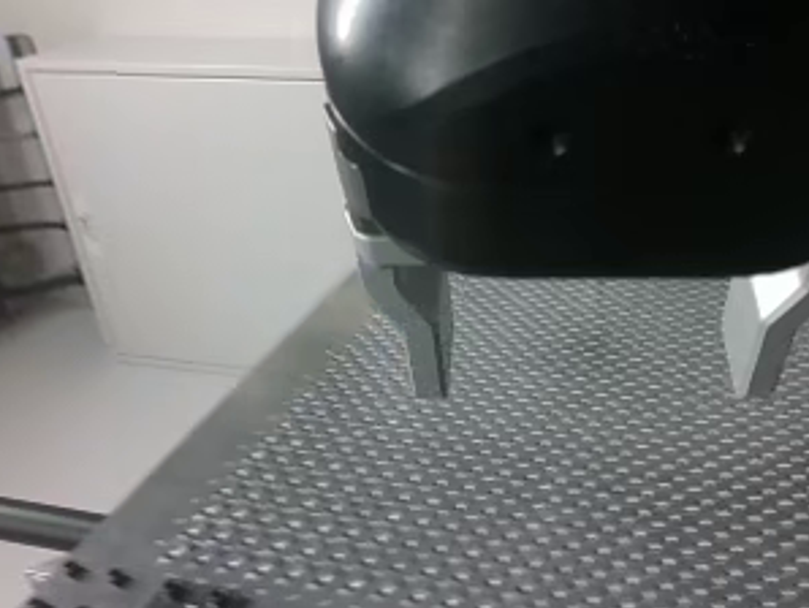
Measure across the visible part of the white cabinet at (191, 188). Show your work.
Physical size: about 73.8 cm
Opposite edges: (163, 39), (225, 367)
Apparent size = sqrt((225 - 163)^2 + (367 - 39)^2) = 334 px
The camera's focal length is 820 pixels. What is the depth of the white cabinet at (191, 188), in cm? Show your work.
Depth = focal length * physical size / apparent size = 820 * 73.8 / 334 = 181.2 cm
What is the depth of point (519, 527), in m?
0.534
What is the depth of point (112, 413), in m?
1.909
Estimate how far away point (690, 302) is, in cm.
79.8
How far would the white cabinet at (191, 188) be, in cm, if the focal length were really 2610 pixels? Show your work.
Depth = focal length * physical size / apparent size = 2610 * 73.8 / 334 = 576.7 cm
